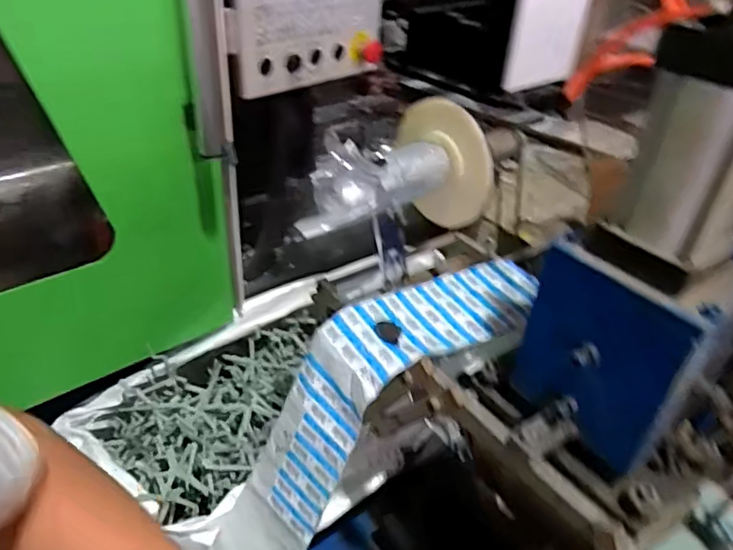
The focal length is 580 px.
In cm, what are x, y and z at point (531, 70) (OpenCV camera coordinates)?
(50.5, -62.7, 179.5)

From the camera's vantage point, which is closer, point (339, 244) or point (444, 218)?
point (444, 218)

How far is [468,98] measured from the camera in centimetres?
202.1

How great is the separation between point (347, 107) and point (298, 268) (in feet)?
3.22

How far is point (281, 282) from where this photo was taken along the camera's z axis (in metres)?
1.17

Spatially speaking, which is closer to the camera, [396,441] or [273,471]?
[273,471]

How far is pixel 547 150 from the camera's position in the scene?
184.7cm

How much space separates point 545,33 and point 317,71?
42.61 inches

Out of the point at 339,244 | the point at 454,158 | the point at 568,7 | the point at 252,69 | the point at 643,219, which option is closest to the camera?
the point at 643,219

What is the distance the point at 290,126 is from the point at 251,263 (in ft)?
1.04

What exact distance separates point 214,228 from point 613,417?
0.76 meters

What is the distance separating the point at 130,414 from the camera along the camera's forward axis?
0.98m

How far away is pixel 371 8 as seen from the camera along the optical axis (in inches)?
37.25

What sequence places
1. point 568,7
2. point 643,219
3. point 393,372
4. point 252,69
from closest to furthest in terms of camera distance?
point 643,219 < point 393,372 < point 252,69 < point 568,7

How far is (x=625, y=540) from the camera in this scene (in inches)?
16.92

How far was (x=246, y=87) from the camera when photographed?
0.88 m

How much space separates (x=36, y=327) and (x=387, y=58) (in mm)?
1742

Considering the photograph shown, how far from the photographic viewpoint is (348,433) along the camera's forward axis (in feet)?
1.94

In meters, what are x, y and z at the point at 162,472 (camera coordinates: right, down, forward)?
(-0.325, 0.315, 0.907)

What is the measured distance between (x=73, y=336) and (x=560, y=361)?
0.95m

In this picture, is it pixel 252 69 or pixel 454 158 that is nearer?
pixel 454 158

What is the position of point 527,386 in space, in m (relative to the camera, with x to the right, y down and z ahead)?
(0.142, 0.098, 0.515)

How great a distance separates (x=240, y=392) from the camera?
39.69 inches
